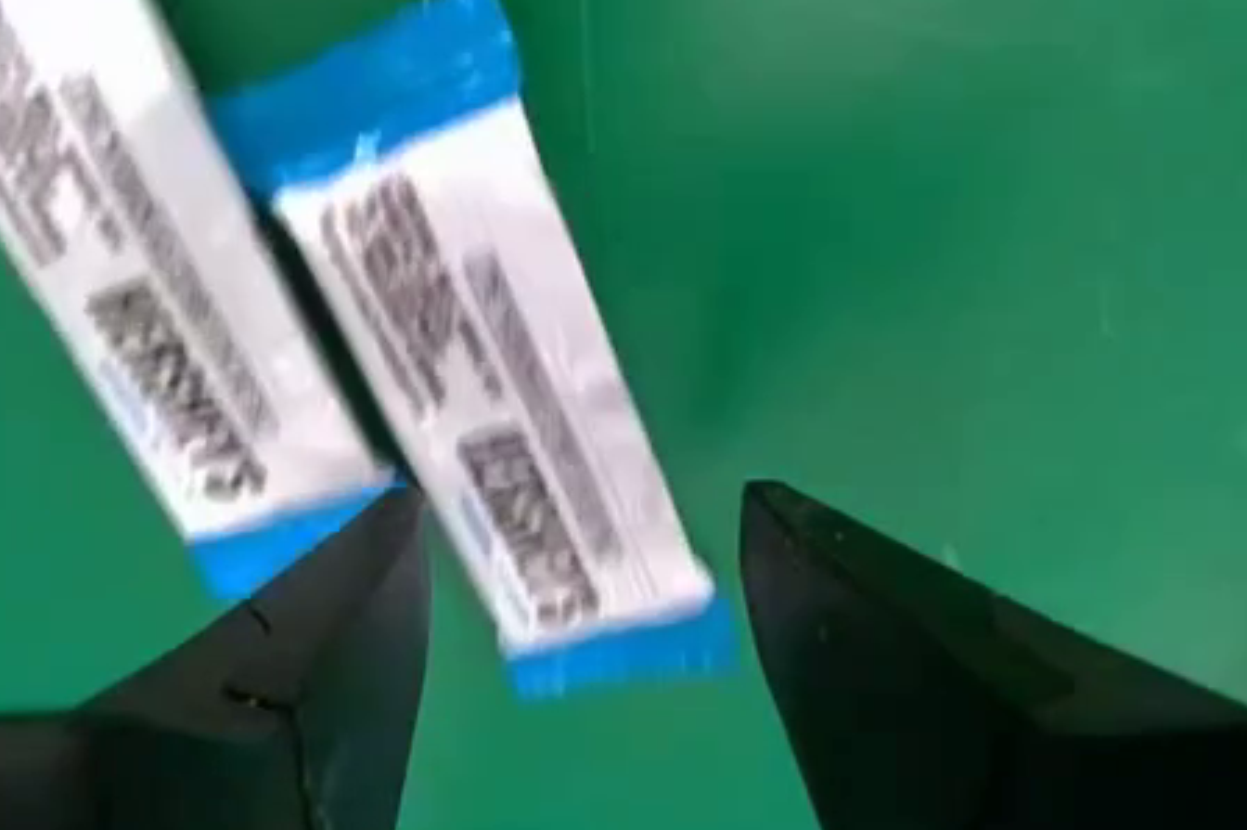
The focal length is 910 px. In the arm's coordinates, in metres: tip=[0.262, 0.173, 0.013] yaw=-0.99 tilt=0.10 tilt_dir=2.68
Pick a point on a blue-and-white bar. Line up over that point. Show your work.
Blue-and-white bar: at (471, 455)
Going straight down, the gripper lands at: (582, 502)
Gap right in the image ≈ -0.014 m
Gap up in the image ≈ 0.007 m
Image right, in the arm's axes = (cos(yaw), sin(yaw)) = (cos(-0.99), sin(-0.99)) = (0.549, -0.836)
Image up, in the arm's axes = (-sin(yaw), cos(yaw)) = (0.836, 0.549)
Move = gap right × image right + gap up × image up = -0.014 × (0.549, -0.836) + 0.007 × (0.836, 0.549) = (-0.002, 0.016) m
Goal = tip + move = (0.262, 0.173) + (-0.002, 0.016) = (0.260, 0.189) m
Length of the move = √((-0.002)² + 0.016²) = 0.016 m
Lined up already (within 0.02 m)? 0.016 < 0.02, so yes
